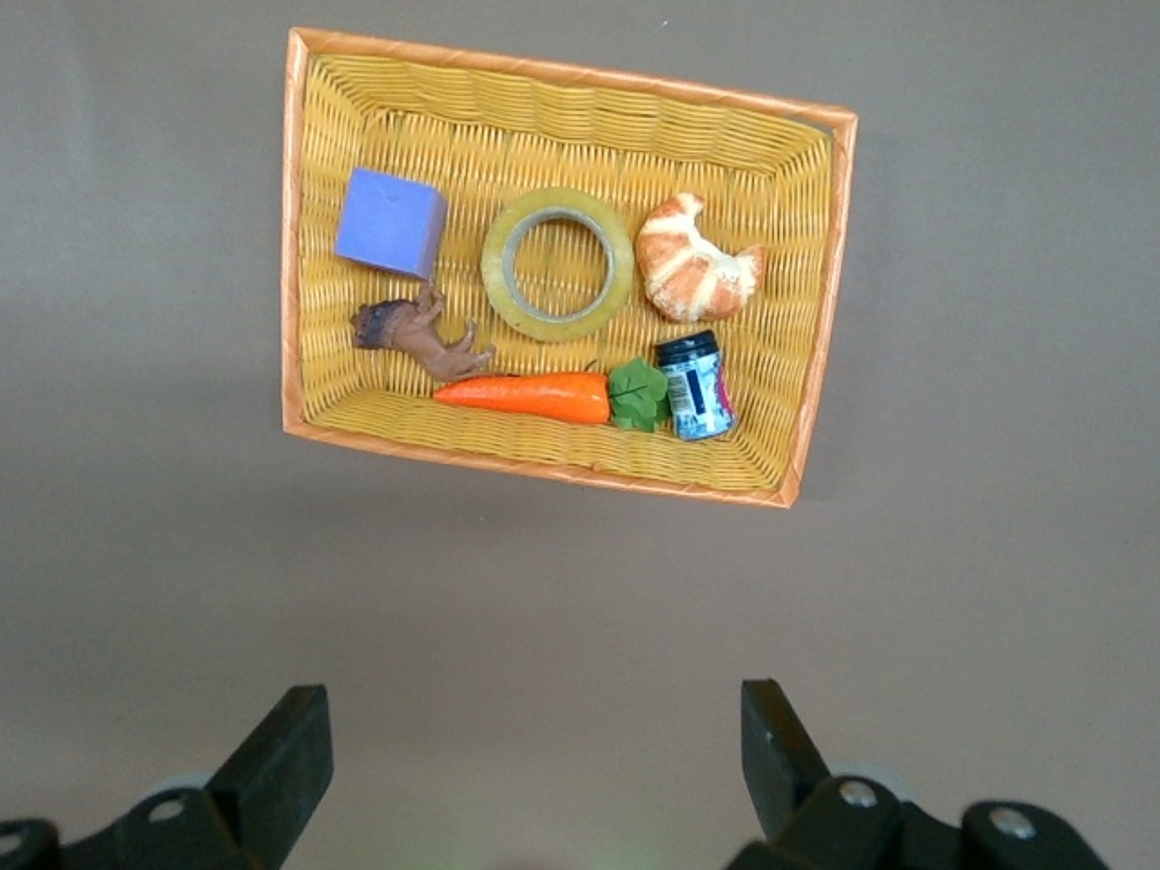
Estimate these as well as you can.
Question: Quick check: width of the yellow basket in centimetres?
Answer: 39.3 cm.

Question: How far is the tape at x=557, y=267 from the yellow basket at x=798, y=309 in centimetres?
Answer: 18.8 cm.

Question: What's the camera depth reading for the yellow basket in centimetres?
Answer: 52.9 cm.

